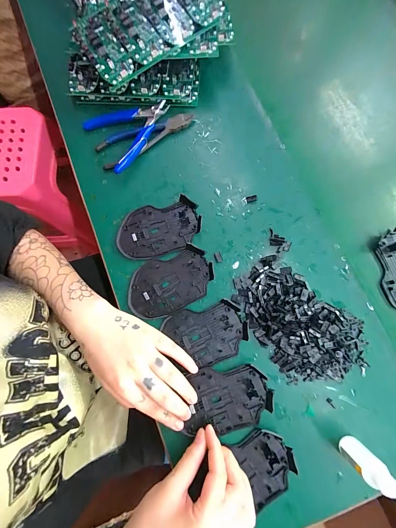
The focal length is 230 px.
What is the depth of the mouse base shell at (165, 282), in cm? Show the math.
Opposite edges: (127, 298), (213, 268)
Physical size across the view ≈ 11.8 cm
Size in the image = √((213 - 127)² + (298 - 268)²) = 91 px
Distance = focal length · physical size / size in the image = 230 · 11.8 / 91 = 29.8 cm
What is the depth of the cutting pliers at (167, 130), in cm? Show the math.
Opposite edges: (103, 168), (193, 114)
Physical size across the view ≈ 15.4 cm
Size in the image = √((193 - 103)² + (168 - 114)²) = 105 px
Distance = focal length · physical size / size in the image = 230 · 15.4 / 105 = 33.7 cm
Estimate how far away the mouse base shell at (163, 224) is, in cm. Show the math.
Opposite edges: (116, 243), (200, 215)
Physical size across the view ≈ 12.1 cm
Size in the image = √((200 - 116)² + (243 - 215)²) = 89 px
Distance = focal length · physical size / size in the image = 230 · 12.1 / 89 = 31.3 cm
